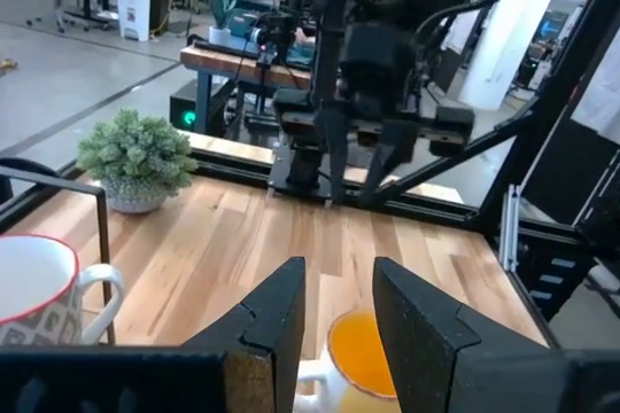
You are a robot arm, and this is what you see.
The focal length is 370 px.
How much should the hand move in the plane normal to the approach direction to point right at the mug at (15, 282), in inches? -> Left: 8 in and down: 3 in
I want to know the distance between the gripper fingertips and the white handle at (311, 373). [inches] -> About 9 in
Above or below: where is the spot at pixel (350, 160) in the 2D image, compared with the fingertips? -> Above
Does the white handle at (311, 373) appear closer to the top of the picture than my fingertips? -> No
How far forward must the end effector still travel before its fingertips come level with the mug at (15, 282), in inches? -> About 4 in
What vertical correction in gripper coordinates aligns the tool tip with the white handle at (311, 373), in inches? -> Down: 7 in
